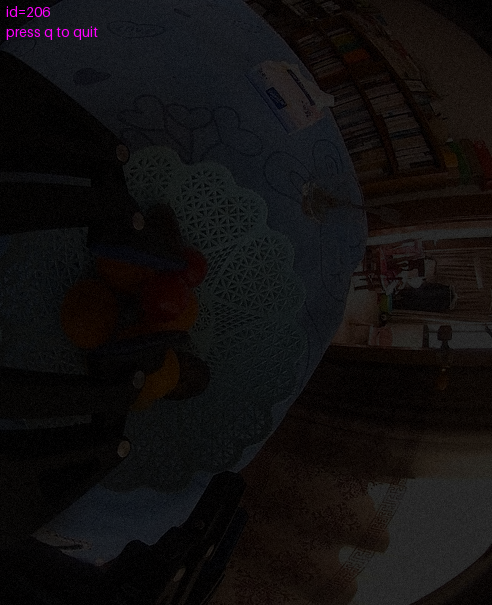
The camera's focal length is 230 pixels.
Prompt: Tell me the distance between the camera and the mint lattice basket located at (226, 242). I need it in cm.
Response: That's 18.0 cm.

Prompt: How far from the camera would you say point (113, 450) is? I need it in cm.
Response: 5.7 cm, roughly.

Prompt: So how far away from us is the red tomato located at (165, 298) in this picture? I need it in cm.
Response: It's 11.3 cm away.

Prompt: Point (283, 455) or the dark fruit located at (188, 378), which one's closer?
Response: The nearer one is the dark fruit located at (188, 378).

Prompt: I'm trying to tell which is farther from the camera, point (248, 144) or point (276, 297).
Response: That would be point (248, 144).

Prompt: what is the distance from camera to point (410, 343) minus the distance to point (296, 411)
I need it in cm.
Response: by 210.1 cm

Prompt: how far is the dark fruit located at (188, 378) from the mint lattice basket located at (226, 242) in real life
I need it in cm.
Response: 10.6 cm

